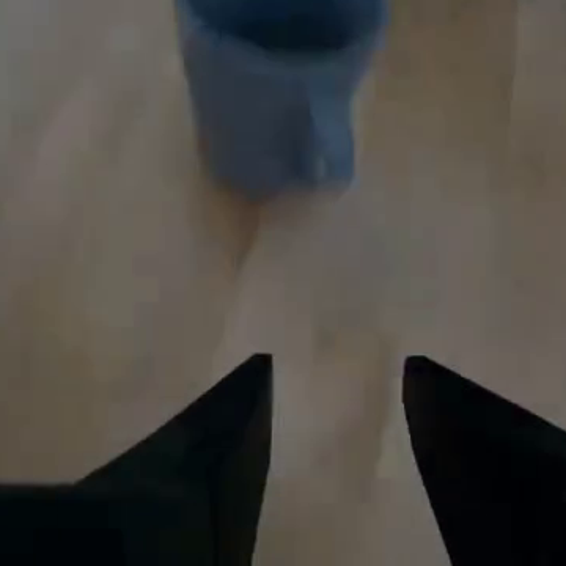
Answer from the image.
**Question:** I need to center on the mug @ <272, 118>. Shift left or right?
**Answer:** Left

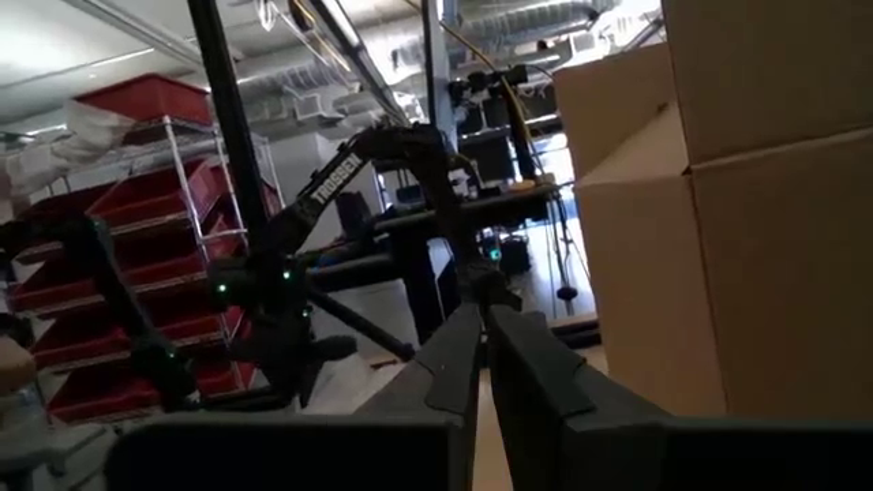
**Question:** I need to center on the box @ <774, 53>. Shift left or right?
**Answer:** Right

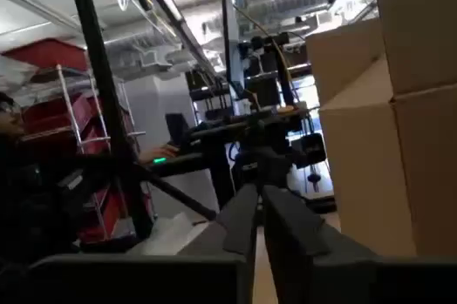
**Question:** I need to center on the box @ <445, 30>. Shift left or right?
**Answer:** Right

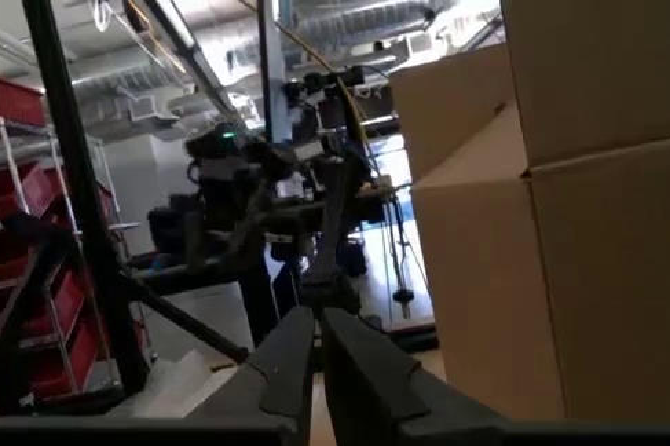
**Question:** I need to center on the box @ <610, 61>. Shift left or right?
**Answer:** Right

